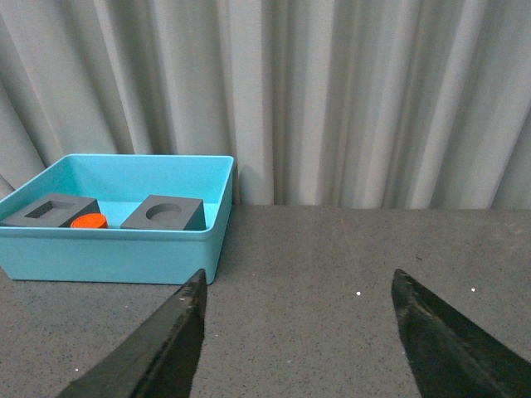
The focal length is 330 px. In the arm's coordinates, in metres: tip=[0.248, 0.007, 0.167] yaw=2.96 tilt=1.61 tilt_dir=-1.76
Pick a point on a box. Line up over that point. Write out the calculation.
Box: at (109, 258)
Where the gripper would land: below the picture
Gap right in the picture ≈ -0.224 m
Gap up in the picture ≈ 0.276 m
Picture right, in the arm's axes = (cos(yaw), sin(yaw)) = (cos(2.96), sin(2.96)) = (-0.984, 0.181)
Picture up, in the arm's axes = (-sin(yaw), cos(yaw)) = (-0.181, -0.984)
Move = gap right · picture right + gap up · picture up = -0.224 · (-0.984, 0.181) + 0.276 · (-0.181, -0.984) = (0.170, -0.312) m
New position = tip + move = (0.248, 0.007) + (0.170, -0.312) = (0.418, -0.305) m
Length of the move = √(0.170² + (-0.312)²) = 0.355 m
Lined up already (within 0.02 m)? 0.355 ≥ 0.02, so no
